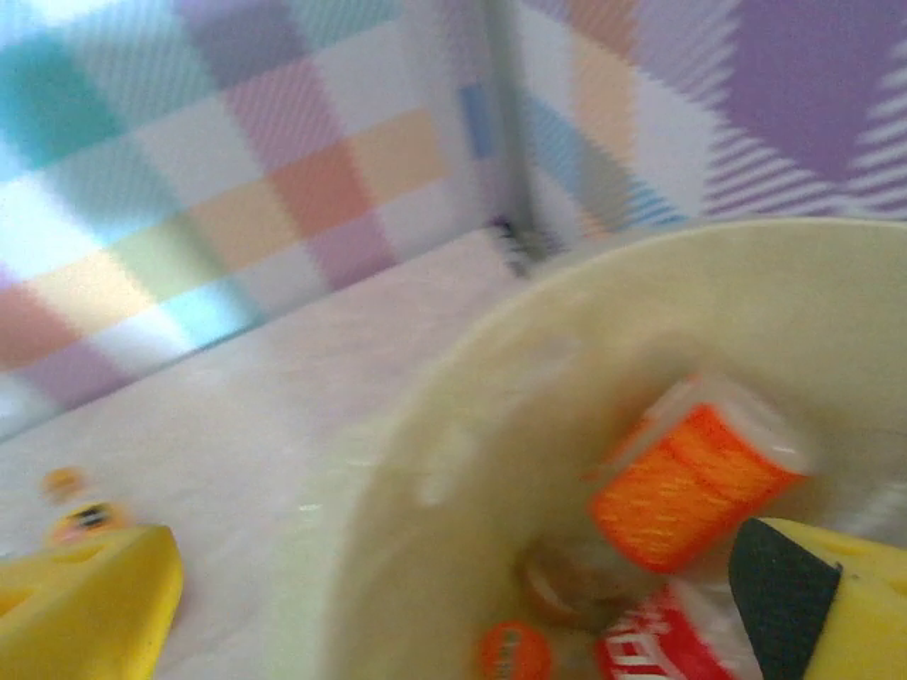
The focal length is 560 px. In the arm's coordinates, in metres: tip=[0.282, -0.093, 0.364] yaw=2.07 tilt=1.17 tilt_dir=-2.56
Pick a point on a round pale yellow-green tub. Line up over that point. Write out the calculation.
Round pale yellow-green tub: pixel (425, 468)
Going straight down, the gripper lands: below the picture
Error right in the picture ≈ -0.025 m
Error up in the picture ≈ 0.057 m
Picture right, in the arm's axes = (cos(yaw), sin(yaw)) = (cos(2.07), sin(2.07)) = (-0.479, 0.878)
Picture up, in the arm's axes = (-sin(yaw), cos(yaw)) = (-0.878, -0.479)
Move = error right × picture right + error up × picture up = -0.025 × (-0.479, 0.878) + 0.057 × (-0.878, -0.479) = (-0.038, -0.049) m
Goal = tip + move = (0.282, -0.093) + (-0.038, -0.049) = (0.244, -0.142) m
Distance to move = √((-0.038)² + (-0.049)²) = 0.062 m
Already lined up (within 0.02 m)? 0.062 ≥ 0.02, so no
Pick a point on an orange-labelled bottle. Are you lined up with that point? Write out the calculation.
Orange-labelled bottle: pixel (695, 489)
Going straight down, the gripper lands: below the picture
Error right in the picture ≈ 0.072 m
Error up in the picture ≈ 0.065 m
Picture right, in the arm's axes = (cos(yaw), sin(yaw)) = (cos(2.07), sin(2.07)) = (-0.479, 0.878)
Picture up, in the arm's axes = (-sin(yaw), cos(yaw)) = (-0.878, -0.479)
Move = error right × picture right + error up × picture up = 0.072 × (-0.479, 0.878) + 0.065 × (-0.878, -0.479) = (-0.092, 0.032) m
Goal = tip + move = (0.282, -0.093) + (-0.092, 0.032) = (0.190, -0.061) m
Distance to move = √((-0.092)² + 0.032²) = 0.097 m
Lined up (within 0.02 m)? 0.097 ≥ 0.02, so no
